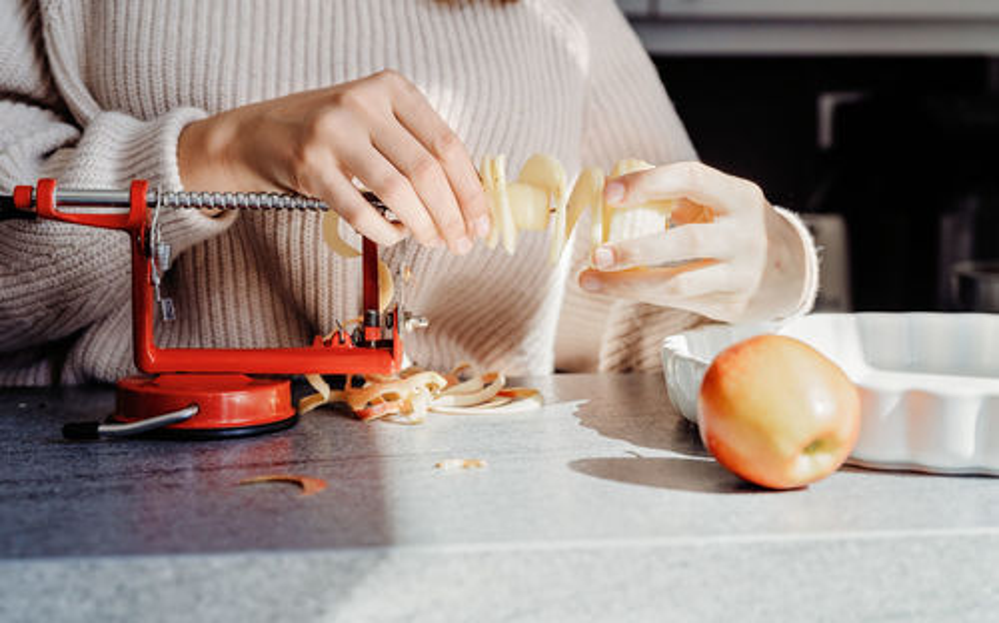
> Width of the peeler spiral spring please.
9 millimeters
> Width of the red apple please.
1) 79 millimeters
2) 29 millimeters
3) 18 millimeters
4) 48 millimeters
1) 79 millimeters
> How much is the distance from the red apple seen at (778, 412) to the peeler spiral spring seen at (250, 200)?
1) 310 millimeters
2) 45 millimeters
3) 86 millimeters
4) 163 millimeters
1) 310 millimeters
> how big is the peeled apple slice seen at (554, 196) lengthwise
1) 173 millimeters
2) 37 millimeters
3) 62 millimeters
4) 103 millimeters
3) 62 millimeters
